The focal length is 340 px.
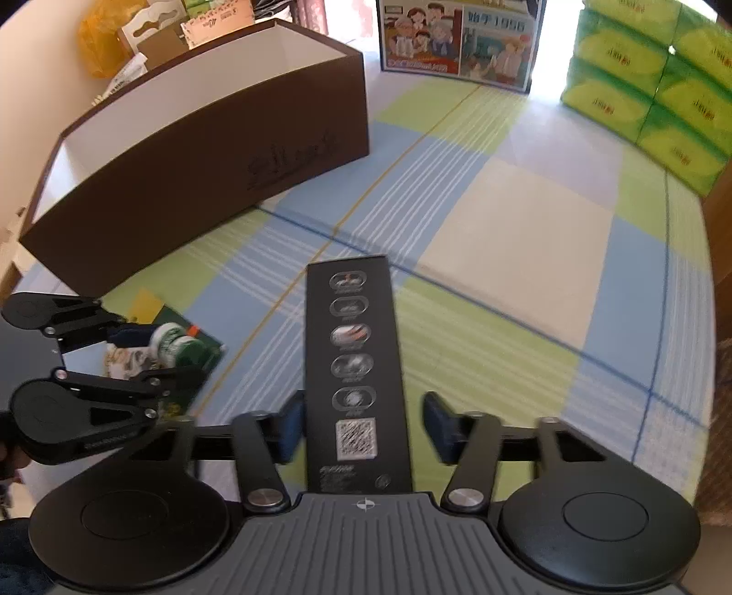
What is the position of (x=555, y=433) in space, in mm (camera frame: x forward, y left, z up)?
(78, -51, -31)

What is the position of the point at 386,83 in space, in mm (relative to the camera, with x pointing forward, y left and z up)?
(401, -29, 328)

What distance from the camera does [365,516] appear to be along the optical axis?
0.054 metres

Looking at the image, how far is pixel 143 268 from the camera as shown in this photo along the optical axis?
28.7 centimetres

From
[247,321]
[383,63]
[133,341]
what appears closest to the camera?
[133,341]

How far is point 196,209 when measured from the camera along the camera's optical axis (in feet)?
0.898

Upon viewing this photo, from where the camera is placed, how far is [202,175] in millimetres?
248

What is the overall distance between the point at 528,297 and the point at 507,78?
356mm

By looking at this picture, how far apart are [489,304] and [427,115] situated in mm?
259

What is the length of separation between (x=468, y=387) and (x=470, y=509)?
171mm

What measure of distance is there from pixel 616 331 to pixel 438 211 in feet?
0.606

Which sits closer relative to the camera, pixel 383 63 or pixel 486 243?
pixel 486 243

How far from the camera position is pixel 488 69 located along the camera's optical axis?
1.207ft

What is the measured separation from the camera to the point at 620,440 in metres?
0.187

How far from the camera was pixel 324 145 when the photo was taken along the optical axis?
0.290 meters

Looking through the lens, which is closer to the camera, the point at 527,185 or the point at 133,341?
the point at 133,341

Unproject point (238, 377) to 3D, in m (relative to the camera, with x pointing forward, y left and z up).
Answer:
(0.232, 0.092, -0.043)

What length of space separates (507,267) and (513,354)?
0.073 metres

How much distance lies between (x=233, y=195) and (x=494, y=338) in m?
0.253

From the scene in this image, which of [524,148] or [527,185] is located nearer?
[527,185]

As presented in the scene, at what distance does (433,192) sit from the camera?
0.973 ft

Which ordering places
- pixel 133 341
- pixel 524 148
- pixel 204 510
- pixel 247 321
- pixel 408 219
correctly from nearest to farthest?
pixel 204 510, pixel 133 341, pixel 247 321, pixel 408 219, pixel 524 148

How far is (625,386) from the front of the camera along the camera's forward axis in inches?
8.00
